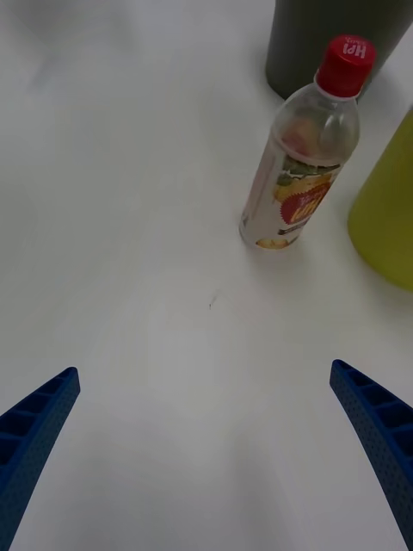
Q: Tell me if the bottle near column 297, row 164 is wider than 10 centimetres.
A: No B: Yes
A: A
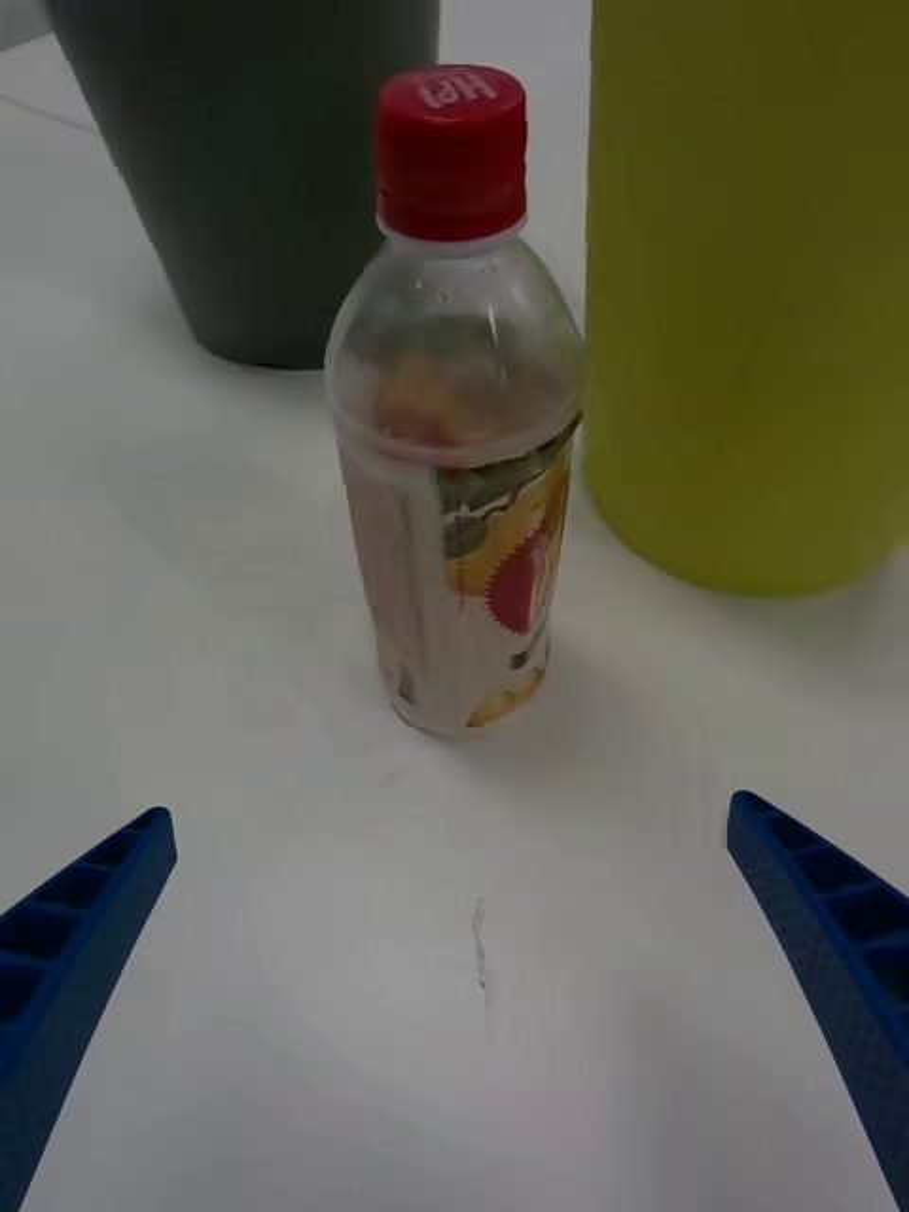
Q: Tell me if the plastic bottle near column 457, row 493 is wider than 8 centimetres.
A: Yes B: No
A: B
